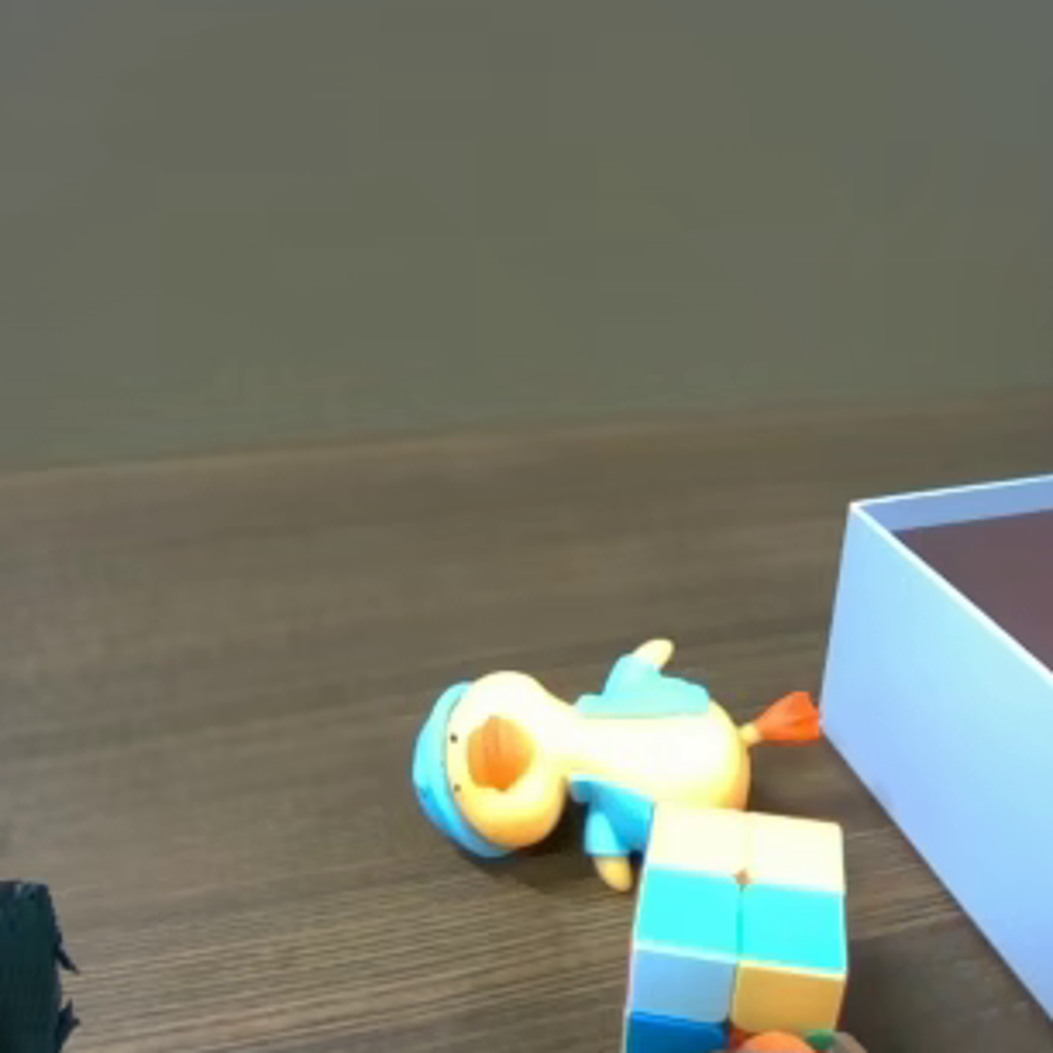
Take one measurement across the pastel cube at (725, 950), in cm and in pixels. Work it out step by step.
Actual size: about 4.9 cm
Endpoints: (631, 940), (846, 963)
Size in the image = sqrt((846 - 631)^2 + (963 - 940)^2) = 216 px
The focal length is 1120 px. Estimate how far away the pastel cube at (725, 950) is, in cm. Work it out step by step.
Distance from the camera = focal length * actual size / size in the image = 1120 * 4.9 / 216 = 25.4 cm
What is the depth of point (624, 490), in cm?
57.5
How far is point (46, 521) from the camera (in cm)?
53.0
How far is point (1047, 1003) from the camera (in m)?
0.295
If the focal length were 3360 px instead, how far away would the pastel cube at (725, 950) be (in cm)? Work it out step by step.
Distance from the camera = focal length * actual size / size in the image = 3360 * 4.9 / 216 = 76.2 cm
